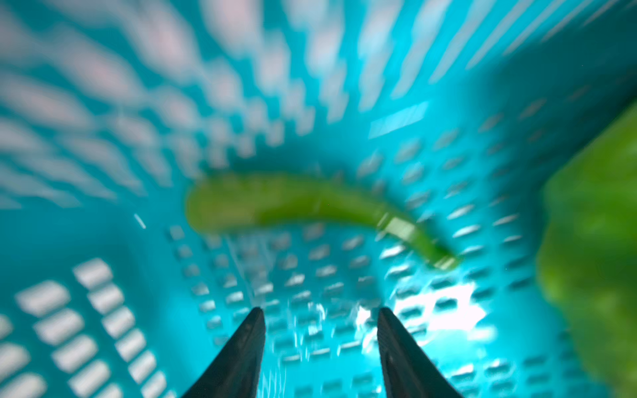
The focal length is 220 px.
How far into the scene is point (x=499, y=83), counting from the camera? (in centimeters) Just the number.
7.9
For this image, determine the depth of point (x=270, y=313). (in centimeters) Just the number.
12.5
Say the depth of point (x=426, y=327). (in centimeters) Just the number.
11.8
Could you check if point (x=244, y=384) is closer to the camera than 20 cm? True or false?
True
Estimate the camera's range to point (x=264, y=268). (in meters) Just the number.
0.117
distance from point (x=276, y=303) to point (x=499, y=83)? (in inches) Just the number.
5.4
